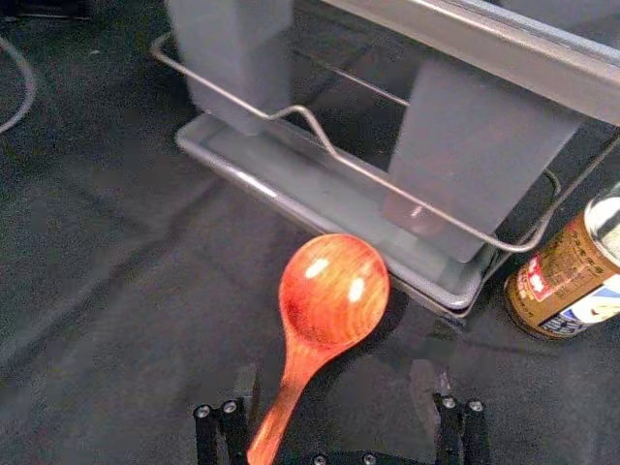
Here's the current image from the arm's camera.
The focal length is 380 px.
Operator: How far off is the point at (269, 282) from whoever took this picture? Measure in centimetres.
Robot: approximately 24.3 cm
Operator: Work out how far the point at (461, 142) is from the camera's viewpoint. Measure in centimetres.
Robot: approximately 15.9 cm
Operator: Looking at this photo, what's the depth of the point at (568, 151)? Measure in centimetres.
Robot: approximately 31.9 cm
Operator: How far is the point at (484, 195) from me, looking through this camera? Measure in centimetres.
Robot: approximately 17.2 cm
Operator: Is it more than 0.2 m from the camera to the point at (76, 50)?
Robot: yes
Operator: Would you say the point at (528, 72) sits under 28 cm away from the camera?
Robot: yes
